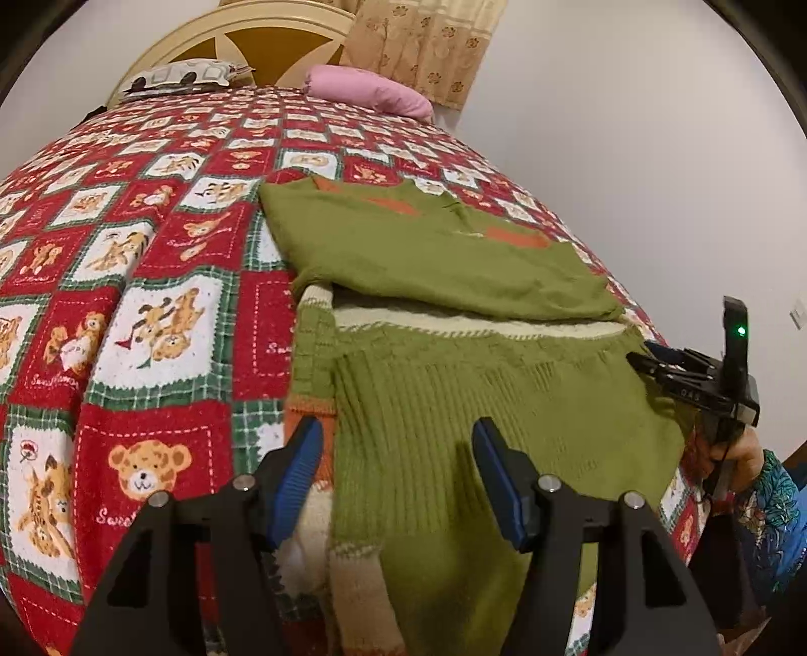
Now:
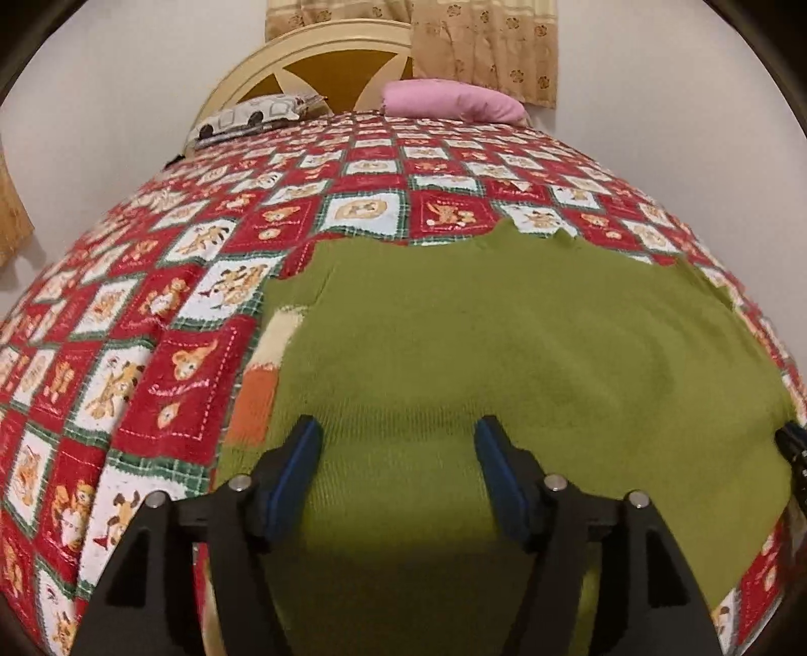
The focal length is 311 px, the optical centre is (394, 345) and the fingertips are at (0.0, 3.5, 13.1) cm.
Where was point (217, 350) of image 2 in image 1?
[231, 216]
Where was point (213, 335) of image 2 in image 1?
[218, 214]
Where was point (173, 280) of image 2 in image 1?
[162, 186]
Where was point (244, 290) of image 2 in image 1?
[232, 195]
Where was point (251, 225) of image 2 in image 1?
[223, 159]
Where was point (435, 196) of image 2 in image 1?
[359, 161]
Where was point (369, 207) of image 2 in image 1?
[316, 159]
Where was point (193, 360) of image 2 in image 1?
[204, 226]
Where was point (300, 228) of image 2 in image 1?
[265, 165]
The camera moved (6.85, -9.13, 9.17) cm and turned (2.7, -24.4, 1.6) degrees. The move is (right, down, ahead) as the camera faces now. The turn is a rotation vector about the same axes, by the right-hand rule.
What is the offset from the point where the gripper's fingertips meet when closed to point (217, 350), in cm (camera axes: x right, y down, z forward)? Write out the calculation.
Match in image 1: (231, 216)
Lens distortion: too large to triangulate
Estimated depth ≈ 15.9 cm
Right of the camera ≈ -10.3 cm
Down from the camera ≈ 0.3 cm
From the fingertips = (right, down, depth) − fingertips = (-10.3, 0.3, 15.9) − (0.0, 3.5, 13.1) = (-10.3, -3.2, 2.8) cm
Between the fingers? no
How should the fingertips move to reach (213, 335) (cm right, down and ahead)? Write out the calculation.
Match in image 1: (218, 214)
Lens distortion: too large to triangulate
Estimated depth ≈ 17.8 cm
Right of the camera ≈ -11.8 cm
Down from the camera ≈ -0.7 cm
From the fingertips = (right, down, depth) − fingertips = (-11.8, -0.7, 17.8) − (0.0, 3.5, 13.1) = (-11.8, -4.2, 4.7) cm
Between the fingers? no
